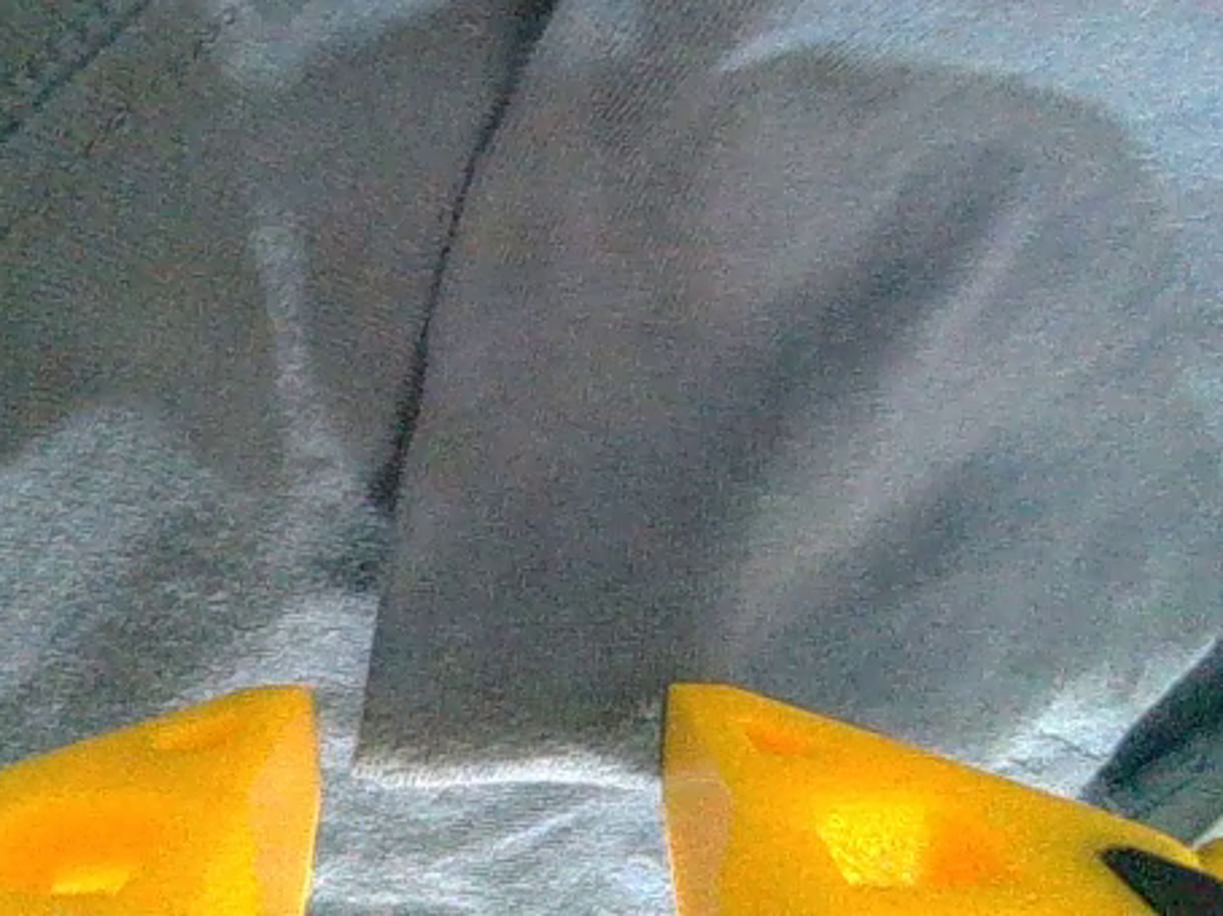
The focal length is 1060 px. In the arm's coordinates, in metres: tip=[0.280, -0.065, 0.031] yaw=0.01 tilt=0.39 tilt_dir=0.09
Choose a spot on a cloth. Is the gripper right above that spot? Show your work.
Cloth: at (661, 195)
Going straight down, the gripper lands at: (421, 622)
Offset right in the image ≈ 0.025 m
Offset up in the image ≈ 0.043 m
Image right, in the arm's axes = (cos(yaw), sin(yaw)) = (cos(0.01), sin(0.01)) = (1.000, 0.010)
Image up, in the arm's axes = (-sin(yaw), cos(yaw)) = (-0.010, 1.000)
Move = offset right × image right + offset up × image up = 0.025 × (1.000, 0.010) + 0.043 × (-0.010, 1.000) = (0.025, 0.043) m
Goal = tip + move = (0.280, -0.065) + (0.025, 0.043) = (0.305, -0.022) m
Length of the move = √(0.025² + 0.043²) = 0.050 m
Lined up (within 0.02 m)? 0.050 ≥ 0.02, so no
